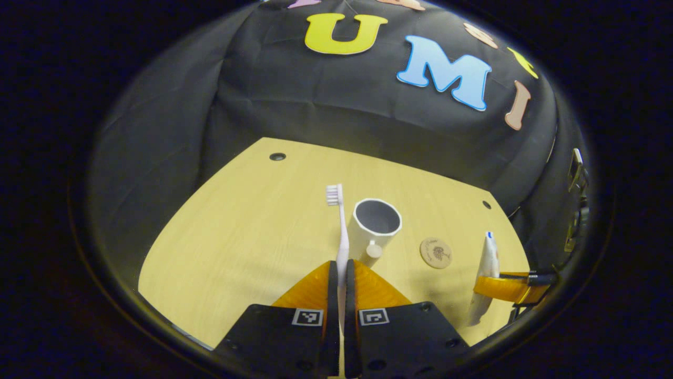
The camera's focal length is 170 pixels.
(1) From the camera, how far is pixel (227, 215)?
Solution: Close to 12.4 inches.
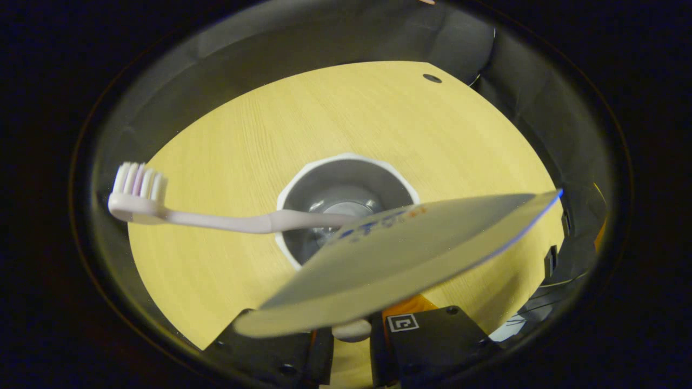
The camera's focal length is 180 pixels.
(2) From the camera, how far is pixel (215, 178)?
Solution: Close to 9.5 inches.
